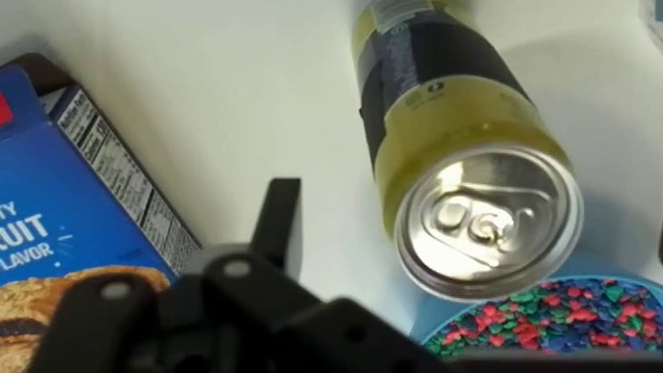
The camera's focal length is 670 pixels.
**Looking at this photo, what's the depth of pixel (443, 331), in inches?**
About 13.6in from the camera.

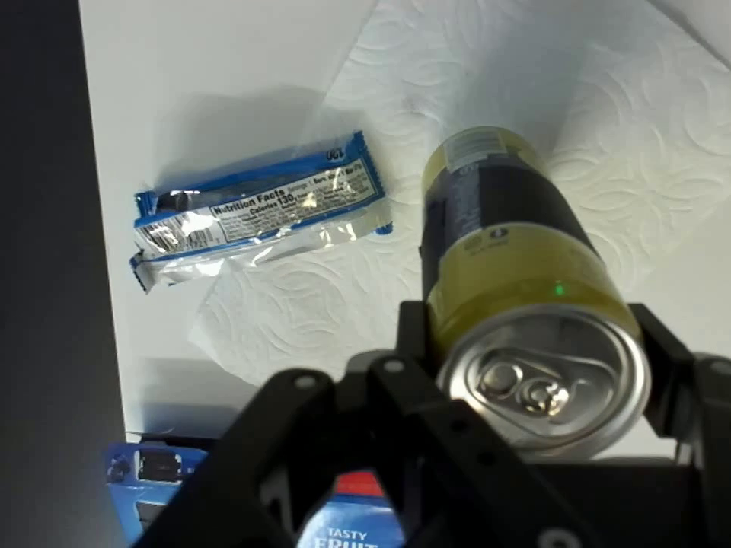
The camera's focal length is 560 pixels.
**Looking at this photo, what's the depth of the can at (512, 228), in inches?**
About 6.1in from the camera.

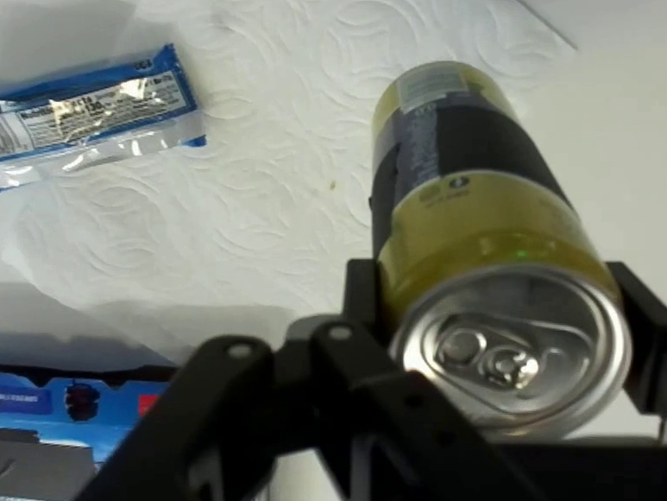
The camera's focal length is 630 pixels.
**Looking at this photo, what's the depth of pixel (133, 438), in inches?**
About 3.8in from the camera.

